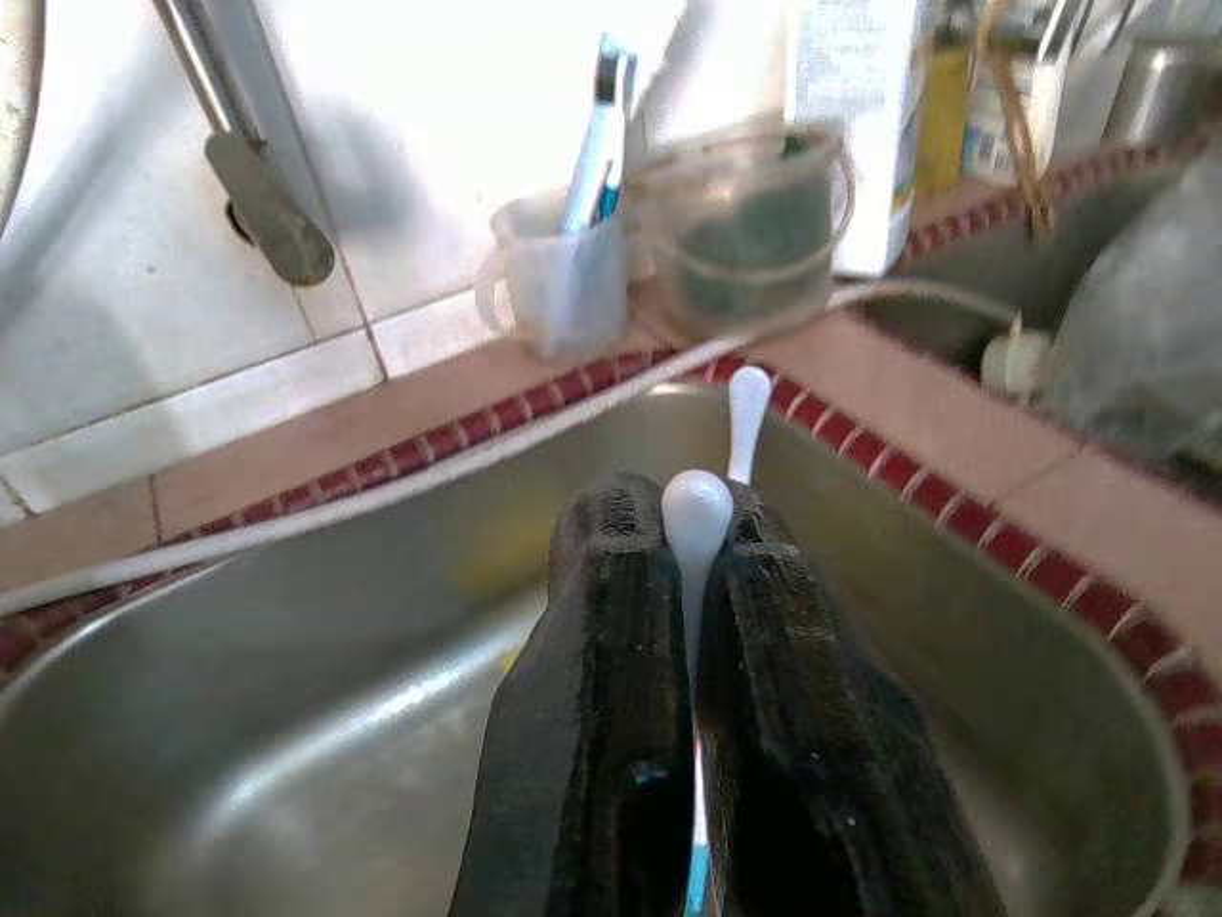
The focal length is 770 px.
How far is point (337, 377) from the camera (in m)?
0.44
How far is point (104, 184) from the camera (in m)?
0.33
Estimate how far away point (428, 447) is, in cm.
40.2
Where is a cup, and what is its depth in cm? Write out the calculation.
Position in the image: (562, 285)
Opposite edges: (551, 193), (551, 360)
Size in pixels = 360 - 193 = 167 px
Actual size ≈ 9.5 cm
Depth = focal length * actual size / size in pixels = 770 * 9.5 / 167 = 43.8 cm
